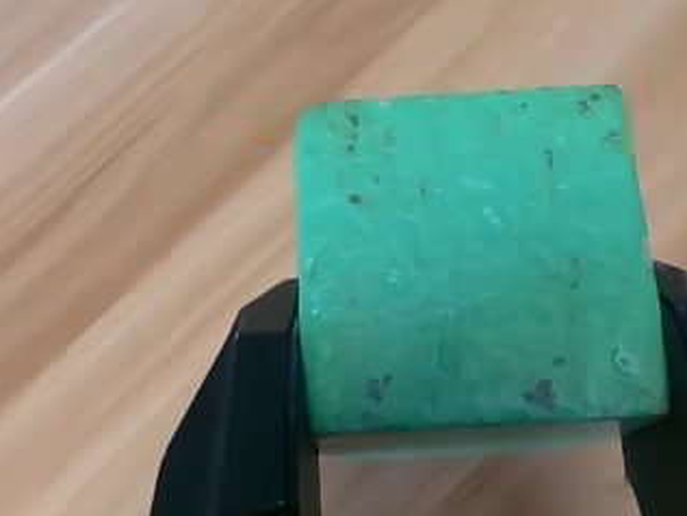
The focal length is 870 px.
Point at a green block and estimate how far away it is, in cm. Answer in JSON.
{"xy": [482, 317], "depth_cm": 10.4}
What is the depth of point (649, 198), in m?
0.23
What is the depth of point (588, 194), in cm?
10.8
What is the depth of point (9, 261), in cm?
24.9
